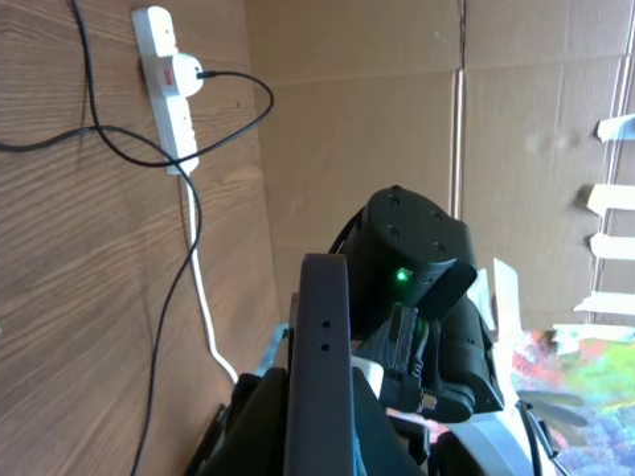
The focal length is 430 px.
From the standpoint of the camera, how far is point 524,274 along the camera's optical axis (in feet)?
3.24

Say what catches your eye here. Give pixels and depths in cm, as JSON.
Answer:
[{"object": "phone", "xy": [322, 345], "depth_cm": 8.3}, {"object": "socket", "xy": [171, 79], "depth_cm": 51.4}, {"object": "cardboard wall", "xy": [355, 91], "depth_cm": 92.2}]

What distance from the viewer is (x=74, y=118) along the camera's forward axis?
1.337 ft

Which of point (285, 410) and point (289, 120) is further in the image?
point (289, 120)

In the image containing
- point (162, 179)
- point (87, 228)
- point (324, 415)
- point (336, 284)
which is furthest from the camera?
point (162, 179)

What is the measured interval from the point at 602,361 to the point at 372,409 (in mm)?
1189

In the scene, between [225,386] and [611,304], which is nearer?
[225,386]

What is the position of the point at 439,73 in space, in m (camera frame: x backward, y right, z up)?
(-0.883, 0.248, 0.335)

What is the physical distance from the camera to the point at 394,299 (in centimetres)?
23.9

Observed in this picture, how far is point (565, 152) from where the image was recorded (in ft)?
2.92

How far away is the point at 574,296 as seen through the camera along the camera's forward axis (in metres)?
0.99

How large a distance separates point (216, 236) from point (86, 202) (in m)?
0.32

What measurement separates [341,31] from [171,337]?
691mm

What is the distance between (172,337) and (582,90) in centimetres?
87.4

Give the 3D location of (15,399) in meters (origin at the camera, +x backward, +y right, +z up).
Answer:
(-0.334, -0.244, -0.131)

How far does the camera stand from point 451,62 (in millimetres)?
873

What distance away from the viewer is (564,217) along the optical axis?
3.062 ft

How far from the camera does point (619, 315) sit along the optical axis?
98.5 centimetres
